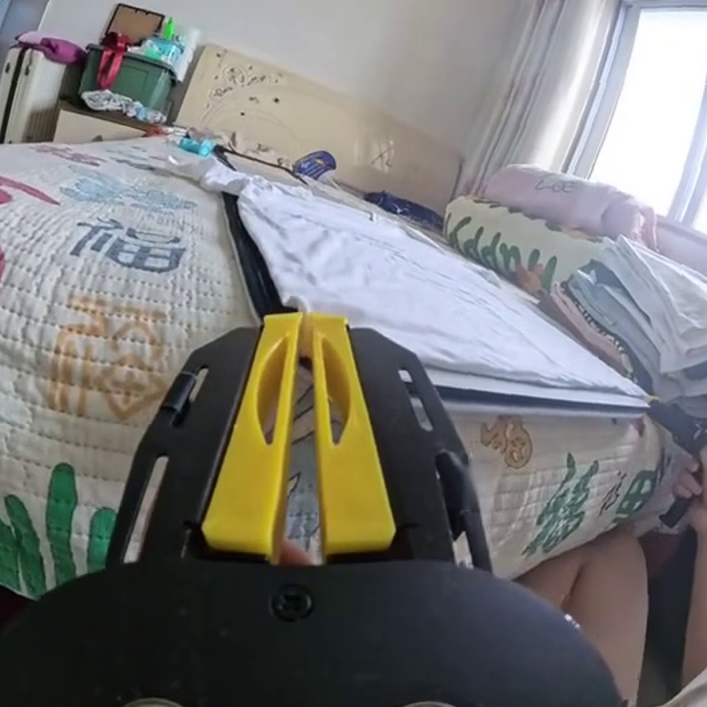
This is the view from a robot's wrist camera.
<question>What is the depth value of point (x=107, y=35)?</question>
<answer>1.92 metres.</answer>
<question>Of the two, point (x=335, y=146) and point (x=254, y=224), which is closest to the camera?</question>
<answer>Point (x=254, y=224).</answer>
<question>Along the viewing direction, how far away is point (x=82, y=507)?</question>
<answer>0.21 metres.</answer>
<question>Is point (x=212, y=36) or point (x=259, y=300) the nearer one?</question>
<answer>Point (x=259, y=300).</answer>
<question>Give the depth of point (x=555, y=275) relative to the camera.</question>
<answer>1.73 metres.</answer>
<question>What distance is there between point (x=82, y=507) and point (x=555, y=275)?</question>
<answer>2.00 metres.</answer>
